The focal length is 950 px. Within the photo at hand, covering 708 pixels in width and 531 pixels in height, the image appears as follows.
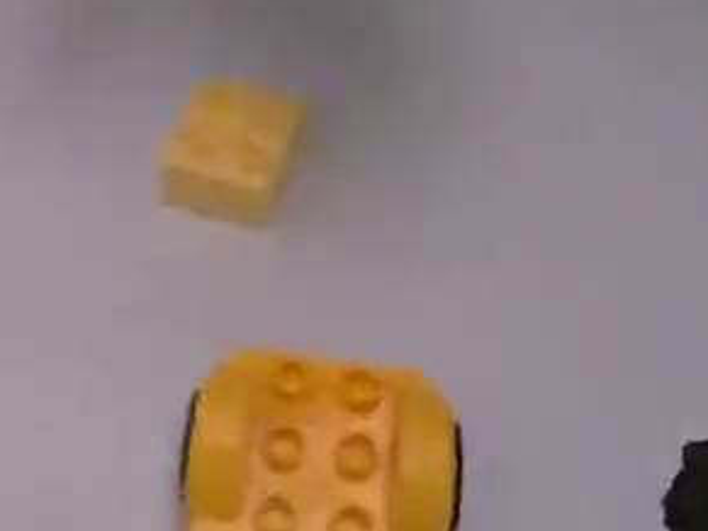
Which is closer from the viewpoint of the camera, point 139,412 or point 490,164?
point 139,412

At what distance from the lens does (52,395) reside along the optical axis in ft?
0.788

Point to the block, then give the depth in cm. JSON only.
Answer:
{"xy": [232, 152], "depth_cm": 26.6}

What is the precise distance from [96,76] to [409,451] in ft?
0.559

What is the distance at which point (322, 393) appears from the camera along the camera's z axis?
0.221 meters

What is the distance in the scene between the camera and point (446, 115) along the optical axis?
12.08 inches

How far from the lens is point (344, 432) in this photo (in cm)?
21.6

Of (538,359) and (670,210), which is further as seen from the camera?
(670,210)

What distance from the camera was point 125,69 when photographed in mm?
307

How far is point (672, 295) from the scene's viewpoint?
0.905 ft

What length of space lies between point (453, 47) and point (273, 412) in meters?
0.162

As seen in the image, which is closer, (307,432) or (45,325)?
(307,432)

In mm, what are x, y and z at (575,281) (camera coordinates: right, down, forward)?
(60, 4, 276)

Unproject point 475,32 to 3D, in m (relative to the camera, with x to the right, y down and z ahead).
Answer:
(0.041, -0.080, 0.331)

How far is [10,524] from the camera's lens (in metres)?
0.221

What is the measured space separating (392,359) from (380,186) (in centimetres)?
5.8

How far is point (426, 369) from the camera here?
25.6cm

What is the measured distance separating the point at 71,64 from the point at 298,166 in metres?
0.088
